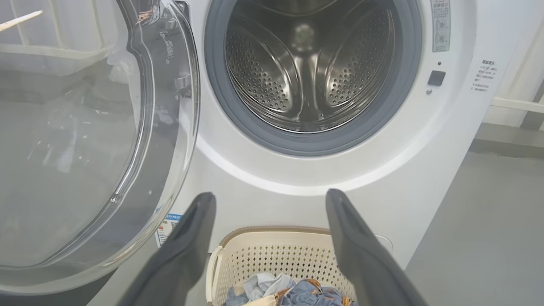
Range to the spot at pixel x=514, y=298, in metres?

That's 0.598 m.

how far away is the spot at pixel x=290, y=213 from the camera in this shot
Answer in metres.

Approximately 0.555 m.

Is it the spot at pixel x=207, y=166 or the spot at pixel x=534, y=134 that's closer to the camera?

The spot at pixel x=207, y=166 is the nearer one.

distance from camera to the spot at pixel x=386, y=111, in metres?

It's roughly 0.453 m from the lens.

Need depth of the spot at pixel x=476, y=176 from the camera. Answer in metres.

Somewhere near 1.059 m.

